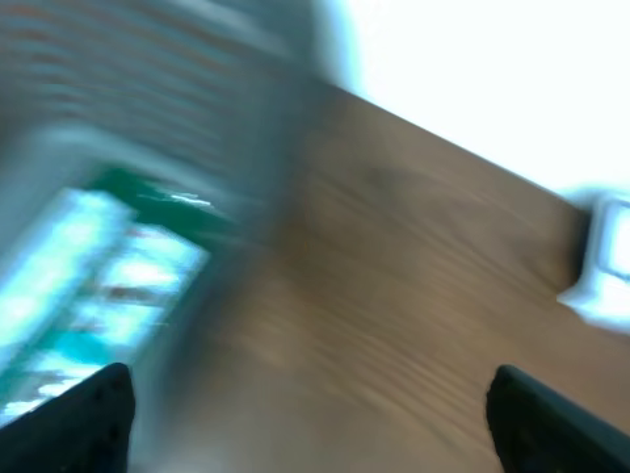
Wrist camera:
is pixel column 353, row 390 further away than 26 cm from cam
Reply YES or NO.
YES
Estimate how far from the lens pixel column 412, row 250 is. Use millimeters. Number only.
502
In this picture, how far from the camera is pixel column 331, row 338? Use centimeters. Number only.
44.7
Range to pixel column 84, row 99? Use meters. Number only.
0.422
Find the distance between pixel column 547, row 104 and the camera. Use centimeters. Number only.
46.0
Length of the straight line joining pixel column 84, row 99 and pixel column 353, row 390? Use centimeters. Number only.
40.0
